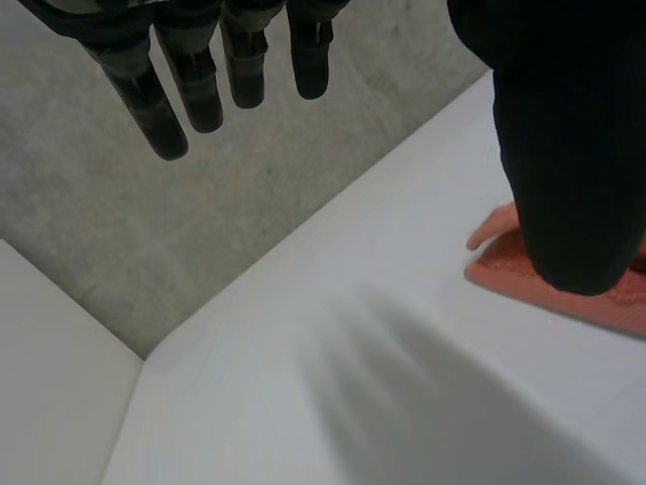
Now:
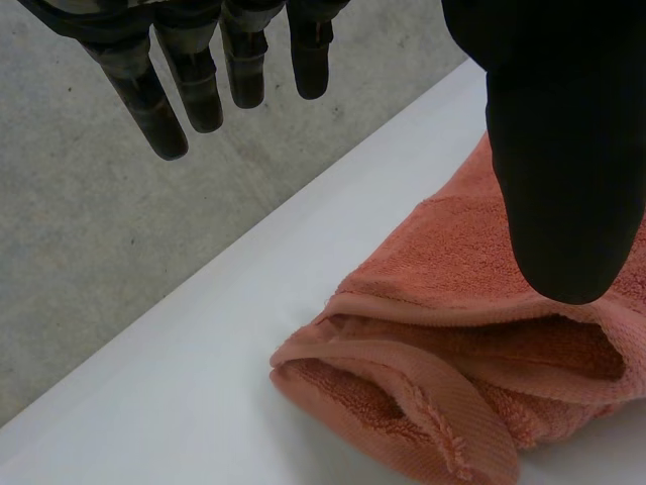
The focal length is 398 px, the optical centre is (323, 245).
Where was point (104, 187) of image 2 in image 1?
[244, 120]
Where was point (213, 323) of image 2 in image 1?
[364, 243]
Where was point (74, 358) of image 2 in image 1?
[221, 280]
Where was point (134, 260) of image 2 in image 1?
[270, 191]
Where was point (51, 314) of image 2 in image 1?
[202, 240]
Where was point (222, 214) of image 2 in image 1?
[350, 146]
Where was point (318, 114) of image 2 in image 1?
[448, 38]
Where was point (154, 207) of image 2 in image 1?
[288, 139]
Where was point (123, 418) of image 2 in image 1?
[291, 323]
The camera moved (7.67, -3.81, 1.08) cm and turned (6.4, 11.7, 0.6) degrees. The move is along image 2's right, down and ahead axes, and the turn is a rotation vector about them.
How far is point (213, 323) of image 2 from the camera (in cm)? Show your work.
In image 1: (364, 243)
Lens distortion: small
Corrected for the turn = (364, 243) rotated by (-6.4, -11.7, -0.6) degrees = (283, 288)
Disparity in x = 283 − 213 = 70 px
Pixels from centre = 283 − 323 = -40 px
Depth = (focal length × move right − pixels from centre × move ahead) / disparity = (398 × 7.67 − (-40) × 1.08) / 70 = (3052.66 − (-43.2)) / 70 = 3095.86 / 70 = 44.2 cm
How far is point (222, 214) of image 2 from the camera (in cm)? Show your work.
In image 1: (350, 146)
Lens distortion: small
Corrected for the turn = (350, 146) rotated by (-6.4, -11.7, -0.6) degrees = (268, 192)
Disparity in x = 268 − 222 = 46 px
Pixels from centre = 268 − 323 = -55 px
Depth = (focal length × move right − pixels from centre × move ahead) / disparity = (398 × 7.67 − (-55) × 1.08) / 46 = (3052.66 − (-59.4)) / 46 = 3112.06 / 46 = 67.7 cm
